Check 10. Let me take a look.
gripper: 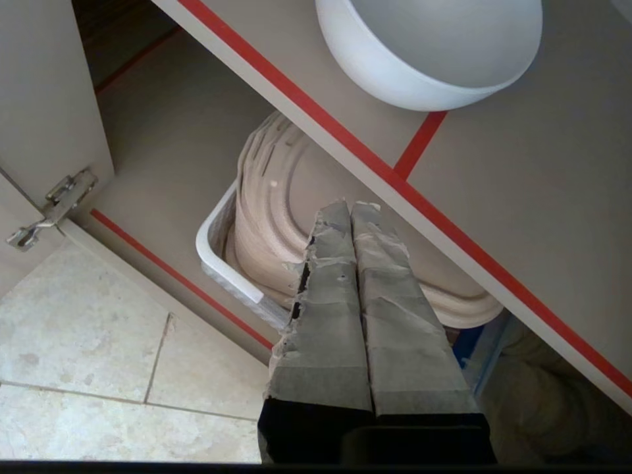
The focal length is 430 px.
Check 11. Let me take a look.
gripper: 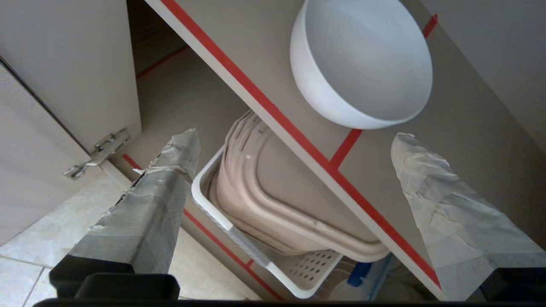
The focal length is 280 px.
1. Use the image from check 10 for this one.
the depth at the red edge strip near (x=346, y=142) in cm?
23.4 centimeters
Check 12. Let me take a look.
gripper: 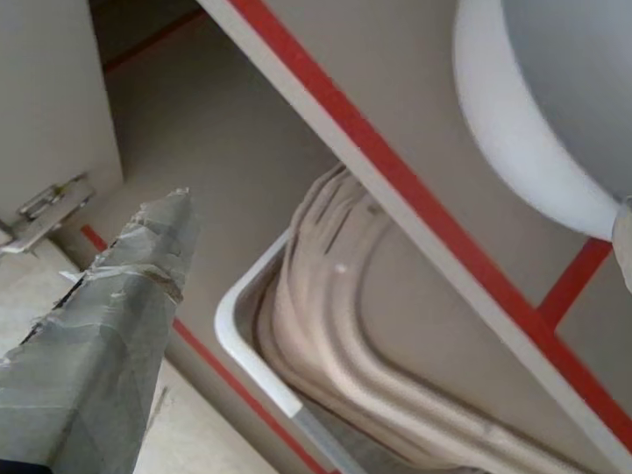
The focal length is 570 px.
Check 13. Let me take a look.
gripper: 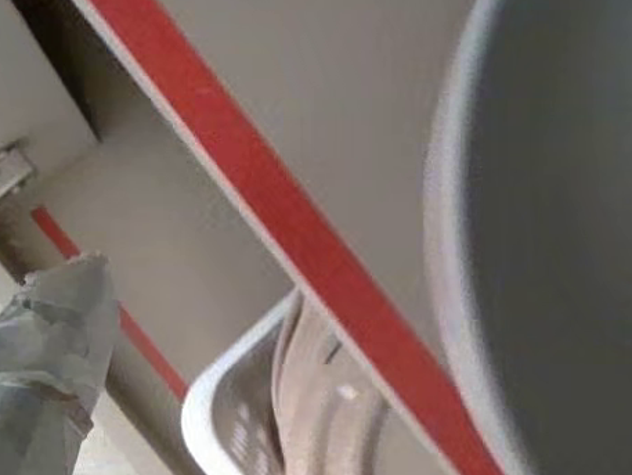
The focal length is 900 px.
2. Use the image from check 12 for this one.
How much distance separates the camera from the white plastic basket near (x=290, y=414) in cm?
38.0 centimeters
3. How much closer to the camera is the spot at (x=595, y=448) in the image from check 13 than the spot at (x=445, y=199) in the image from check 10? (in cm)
15.1 centimeters
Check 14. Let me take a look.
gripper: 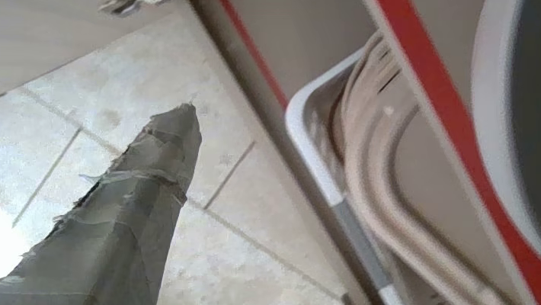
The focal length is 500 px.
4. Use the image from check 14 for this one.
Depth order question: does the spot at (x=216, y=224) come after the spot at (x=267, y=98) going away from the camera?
yes
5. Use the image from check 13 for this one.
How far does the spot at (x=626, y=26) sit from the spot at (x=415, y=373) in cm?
7.0 centimeters
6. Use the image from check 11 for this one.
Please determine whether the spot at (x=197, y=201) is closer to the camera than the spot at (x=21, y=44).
no
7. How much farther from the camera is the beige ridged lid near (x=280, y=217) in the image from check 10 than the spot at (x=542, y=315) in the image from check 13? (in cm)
21.3 centimeters
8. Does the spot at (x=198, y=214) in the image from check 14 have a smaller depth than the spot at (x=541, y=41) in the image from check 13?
no
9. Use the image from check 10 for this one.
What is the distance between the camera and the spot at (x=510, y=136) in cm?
27.9 centimeters
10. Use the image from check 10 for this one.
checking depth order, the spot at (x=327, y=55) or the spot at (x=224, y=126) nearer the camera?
the spot at (x=327, y=55)
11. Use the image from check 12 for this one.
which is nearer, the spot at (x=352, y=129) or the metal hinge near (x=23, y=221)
the spot at (x=352, y=129)
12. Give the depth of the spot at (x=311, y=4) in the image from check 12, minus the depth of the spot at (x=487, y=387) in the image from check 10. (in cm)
-28.2 centimeters
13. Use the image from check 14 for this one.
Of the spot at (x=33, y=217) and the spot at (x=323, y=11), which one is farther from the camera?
the spot at (x=33, y=217)
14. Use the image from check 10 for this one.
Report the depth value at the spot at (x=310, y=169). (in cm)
33.1 centimeters
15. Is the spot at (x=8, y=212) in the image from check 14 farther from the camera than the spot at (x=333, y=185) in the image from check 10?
yes
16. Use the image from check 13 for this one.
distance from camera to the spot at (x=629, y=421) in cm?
10.6 centimeters
